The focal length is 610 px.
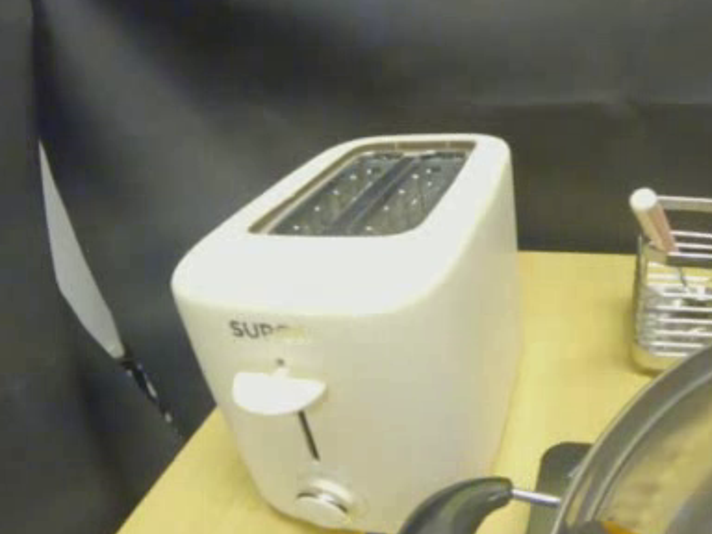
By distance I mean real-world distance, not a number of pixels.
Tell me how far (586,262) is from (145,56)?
0.514 m

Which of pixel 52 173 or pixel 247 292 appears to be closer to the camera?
pixel 247 292

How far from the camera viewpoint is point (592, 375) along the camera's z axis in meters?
0.387

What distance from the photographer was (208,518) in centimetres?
31.3

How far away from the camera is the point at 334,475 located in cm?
25.7

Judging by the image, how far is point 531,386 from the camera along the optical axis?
392mm

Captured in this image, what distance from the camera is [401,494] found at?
10.13 inches

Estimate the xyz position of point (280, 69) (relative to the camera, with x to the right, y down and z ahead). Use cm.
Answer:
(-7.9, -21.4, 54.1)

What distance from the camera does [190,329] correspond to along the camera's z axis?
0.247 m

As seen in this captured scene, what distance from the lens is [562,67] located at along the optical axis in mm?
462

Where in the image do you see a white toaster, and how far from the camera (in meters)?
[360, 325], 0.211 meters

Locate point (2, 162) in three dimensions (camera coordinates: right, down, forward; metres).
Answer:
(-0.398, -0.129, 0.564)

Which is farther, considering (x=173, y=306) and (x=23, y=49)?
(x=173, y=306)

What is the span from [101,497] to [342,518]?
1.849 feet

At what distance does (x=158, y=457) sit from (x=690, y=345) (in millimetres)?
702

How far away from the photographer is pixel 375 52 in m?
0.507

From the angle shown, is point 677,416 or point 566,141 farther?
point 566,141

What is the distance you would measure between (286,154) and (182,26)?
0.190 m

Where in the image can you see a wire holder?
[688, 277]
